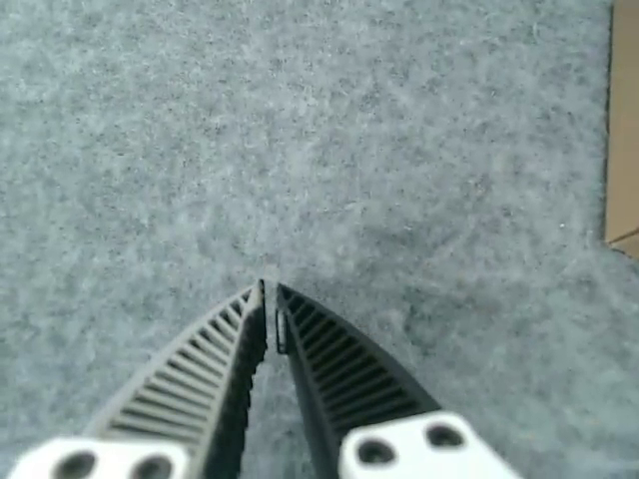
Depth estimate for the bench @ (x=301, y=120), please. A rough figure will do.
Approx. 18 cm.
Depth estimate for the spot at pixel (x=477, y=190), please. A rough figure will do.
Approx. 18 cm.
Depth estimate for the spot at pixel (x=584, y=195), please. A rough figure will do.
Approx. 19 cm.
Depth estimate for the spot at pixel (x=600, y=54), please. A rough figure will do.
Approx. 21 cm.
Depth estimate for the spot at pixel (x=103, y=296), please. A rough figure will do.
Approx. 15 cm.
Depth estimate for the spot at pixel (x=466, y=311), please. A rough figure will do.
Approx. 17 cm.
